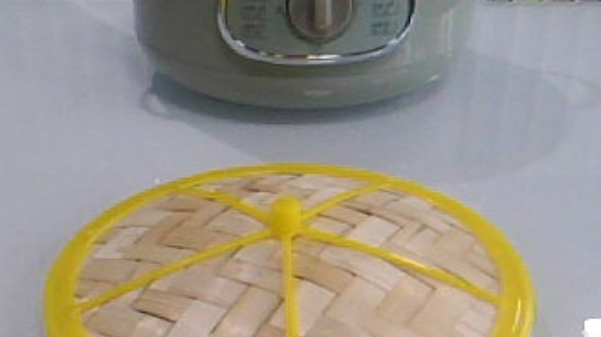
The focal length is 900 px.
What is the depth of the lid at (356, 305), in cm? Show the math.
Real span ≈ 21.2 cm
Endpoints: (46, 297), (532, 311)
Span in the image = √((532 - 46)² + (311 - 297)²) = 486 px
Depth = focal length × real span / span in the image = 900 × 21.2 / 486 = 39.3 cm
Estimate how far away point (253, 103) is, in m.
0.60
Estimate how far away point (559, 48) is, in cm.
73.7
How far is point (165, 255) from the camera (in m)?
0.41
